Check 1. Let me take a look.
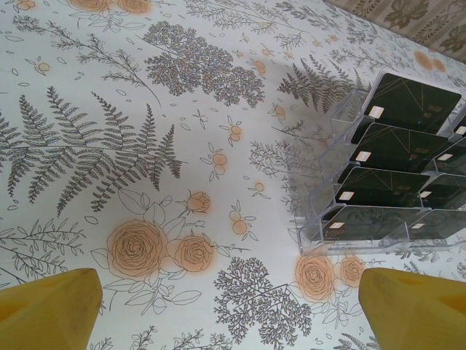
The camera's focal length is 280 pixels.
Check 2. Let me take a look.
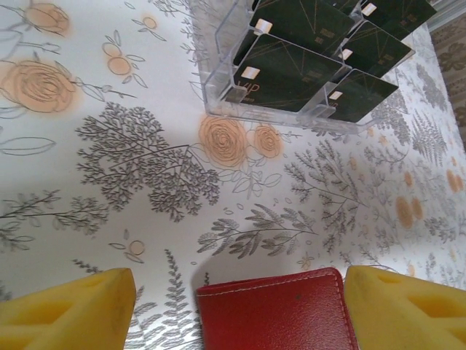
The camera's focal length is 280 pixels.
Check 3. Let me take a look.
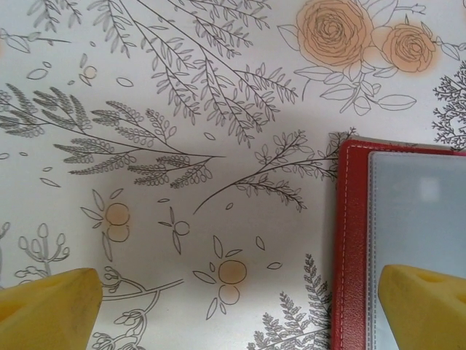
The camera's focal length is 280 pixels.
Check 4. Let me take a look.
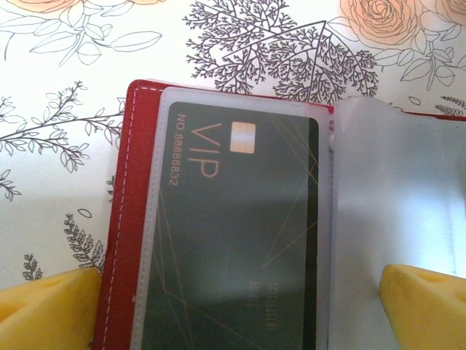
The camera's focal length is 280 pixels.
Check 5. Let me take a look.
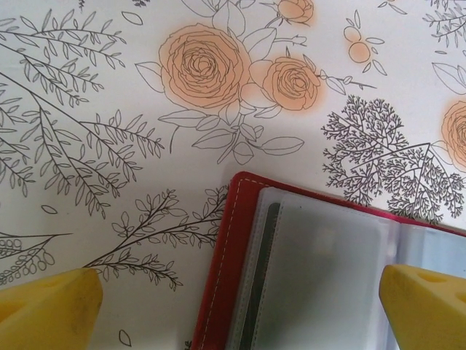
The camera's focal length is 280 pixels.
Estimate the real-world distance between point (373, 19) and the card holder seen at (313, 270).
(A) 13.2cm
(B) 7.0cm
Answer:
(A)
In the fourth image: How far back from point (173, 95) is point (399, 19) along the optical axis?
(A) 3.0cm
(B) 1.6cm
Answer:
(A)
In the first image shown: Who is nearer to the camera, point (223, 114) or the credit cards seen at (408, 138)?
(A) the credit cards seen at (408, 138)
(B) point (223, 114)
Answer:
(A)
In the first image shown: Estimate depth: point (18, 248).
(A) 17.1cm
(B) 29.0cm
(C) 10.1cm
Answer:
(A)
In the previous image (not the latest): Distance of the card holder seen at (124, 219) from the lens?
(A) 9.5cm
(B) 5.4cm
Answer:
(A)
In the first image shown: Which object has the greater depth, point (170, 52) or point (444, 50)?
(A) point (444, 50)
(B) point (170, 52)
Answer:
(A)
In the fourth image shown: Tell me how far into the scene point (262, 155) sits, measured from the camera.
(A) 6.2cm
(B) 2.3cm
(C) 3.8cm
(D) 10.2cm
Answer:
(D)
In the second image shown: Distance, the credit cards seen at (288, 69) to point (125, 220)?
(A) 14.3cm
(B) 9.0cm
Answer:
(A)
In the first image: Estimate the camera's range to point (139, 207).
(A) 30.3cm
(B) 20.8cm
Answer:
(B)
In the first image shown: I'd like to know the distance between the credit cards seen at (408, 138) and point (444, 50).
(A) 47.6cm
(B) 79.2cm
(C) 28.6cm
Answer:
(A)
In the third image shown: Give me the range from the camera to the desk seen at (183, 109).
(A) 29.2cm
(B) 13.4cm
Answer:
(B)
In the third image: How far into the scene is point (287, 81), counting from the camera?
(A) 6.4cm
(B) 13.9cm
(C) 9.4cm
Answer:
(B)
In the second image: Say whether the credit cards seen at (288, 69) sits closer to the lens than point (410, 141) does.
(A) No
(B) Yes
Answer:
(B)
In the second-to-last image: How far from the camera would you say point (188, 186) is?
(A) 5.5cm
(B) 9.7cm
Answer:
(B)
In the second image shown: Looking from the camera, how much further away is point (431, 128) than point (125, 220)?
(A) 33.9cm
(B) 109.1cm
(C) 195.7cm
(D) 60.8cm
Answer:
(A)
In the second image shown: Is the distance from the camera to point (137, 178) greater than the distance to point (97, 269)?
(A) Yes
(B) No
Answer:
(A)
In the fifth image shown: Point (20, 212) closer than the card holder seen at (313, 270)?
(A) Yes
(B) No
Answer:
(A)
